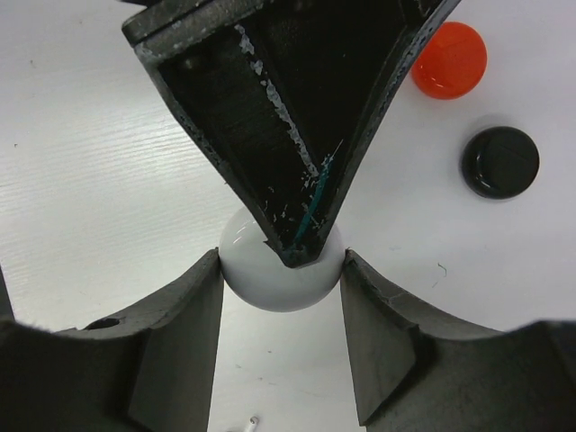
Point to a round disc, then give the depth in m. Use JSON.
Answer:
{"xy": [450, 60], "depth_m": 0.225}

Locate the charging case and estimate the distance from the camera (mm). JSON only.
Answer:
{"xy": [256, 281], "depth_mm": 129}

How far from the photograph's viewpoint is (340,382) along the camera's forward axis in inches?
9.88

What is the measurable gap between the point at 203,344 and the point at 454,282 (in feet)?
0.664

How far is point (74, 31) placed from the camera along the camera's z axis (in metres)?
0.241

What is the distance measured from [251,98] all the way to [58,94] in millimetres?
220

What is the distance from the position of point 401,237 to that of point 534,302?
0.108 m

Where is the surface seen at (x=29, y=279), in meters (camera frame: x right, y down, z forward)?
(-0.184, 0.044, 0.247)

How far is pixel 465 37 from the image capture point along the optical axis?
22.4 cm

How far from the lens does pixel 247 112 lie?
0.305 ft

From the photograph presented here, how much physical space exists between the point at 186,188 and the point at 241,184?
0.151 m

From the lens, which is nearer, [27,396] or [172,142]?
[27,396]

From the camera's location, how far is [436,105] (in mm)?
244

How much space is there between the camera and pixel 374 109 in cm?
9.0

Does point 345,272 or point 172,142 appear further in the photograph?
point 172,142

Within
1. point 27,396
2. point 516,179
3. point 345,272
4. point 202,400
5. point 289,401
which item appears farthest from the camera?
point 289,401

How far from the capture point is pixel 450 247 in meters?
0.248

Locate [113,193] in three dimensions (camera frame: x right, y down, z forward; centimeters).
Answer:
(-12.2, -1.6, 24.5)

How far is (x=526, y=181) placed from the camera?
0.228m
